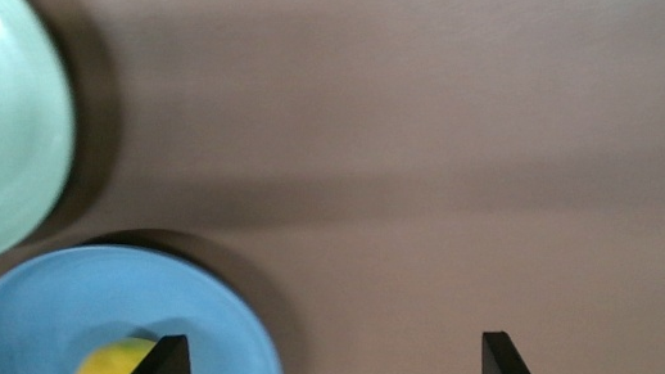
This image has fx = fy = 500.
- Tell me how far into the scene the lemon at (x=105, y=368) sits, measured from the camera.
[A] 29.6 cm
[B] 43.5 cm
- A
- how far left or right do the fingers have to go to be in line with the lemon at (x=105, y=368)
[A] right by 14.7 cm
[B] left by 14.7 cm
- B
- Determine the axial distance between the fingertips and the blue plate at (x=72, y=301).
[A] 30.1 cm
[B] 14.9 cm
- B
- How much left-right adjustment before the fingers are lined up with the blue plate at (x=72, y=301)?
[A] right by 17.9 cm
[B] left by 17.9 cm
- B
